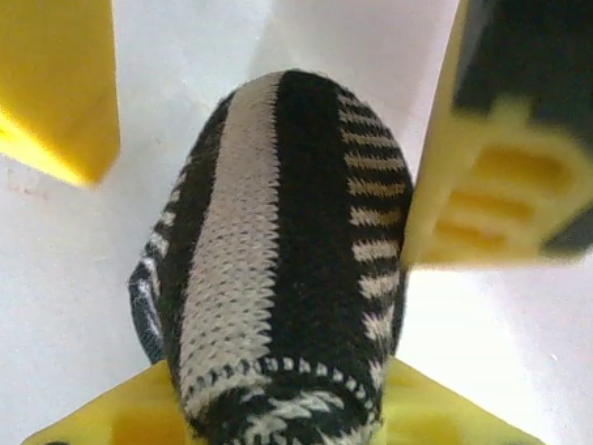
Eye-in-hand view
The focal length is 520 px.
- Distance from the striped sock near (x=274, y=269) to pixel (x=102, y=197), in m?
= 0.098
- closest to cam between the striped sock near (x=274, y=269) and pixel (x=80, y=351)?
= striped sock near (x=274, y=269)
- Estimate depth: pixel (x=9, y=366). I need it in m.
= 0.130
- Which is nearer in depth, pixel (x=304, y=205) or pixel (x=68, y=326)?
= pixel (x=304, y=205)
